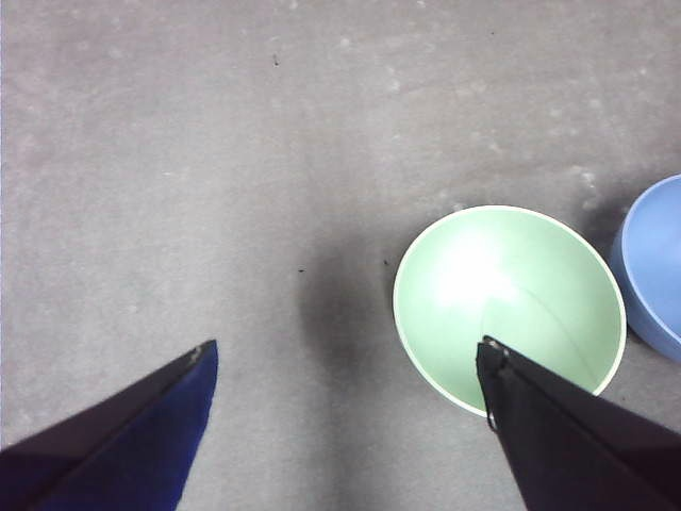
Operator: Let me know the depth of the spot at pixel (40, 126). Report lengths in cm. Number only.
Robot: 50.3
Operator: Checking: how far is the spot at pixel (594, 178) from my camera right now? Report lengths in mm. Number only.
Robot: 447
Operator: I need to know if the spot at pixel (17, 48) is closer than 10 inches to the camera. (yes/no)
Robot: no
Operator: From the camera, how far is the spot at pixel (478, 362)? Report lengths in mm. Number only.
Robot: 134
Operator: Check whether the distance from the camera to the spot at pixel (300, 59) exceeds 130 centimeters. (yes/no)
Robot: no
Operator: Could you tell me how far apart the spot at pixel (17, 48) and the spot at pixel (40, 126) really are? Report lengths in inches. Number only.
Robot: 5.3
